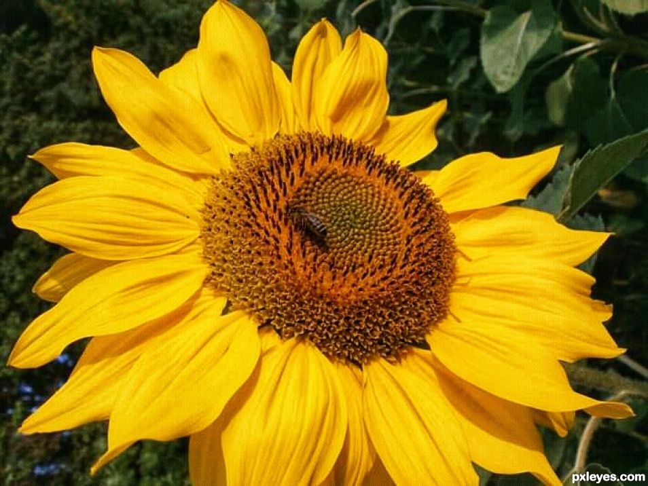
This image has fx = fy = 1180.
[request] If I'm looking through this camera, how far away is the yellow petal located at (111, 304)? Roughly is fine.
[reply] Approximately 29 cm.
[request] How far from the camera would you say the bee is? Roughly is fine.
[reply] It's about 31 cm away.
[request] In this picture, how far from the camera is the brown disc florets? Roughly is fine.
[reply] 31 cm from the camera.
